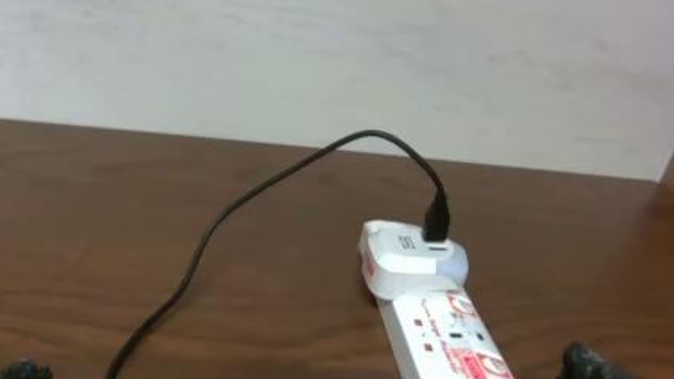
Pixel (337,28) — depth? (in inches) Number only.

22.6

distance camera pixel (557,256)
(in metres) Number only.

0.494

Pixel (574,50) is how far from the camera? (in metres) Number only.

0.630

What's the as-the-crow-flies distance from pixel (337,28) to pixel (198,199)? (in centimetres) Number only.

25.0

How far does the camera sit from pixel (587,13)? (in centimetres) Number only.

61.0

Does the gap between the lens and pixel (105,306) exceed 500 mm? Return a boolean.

false

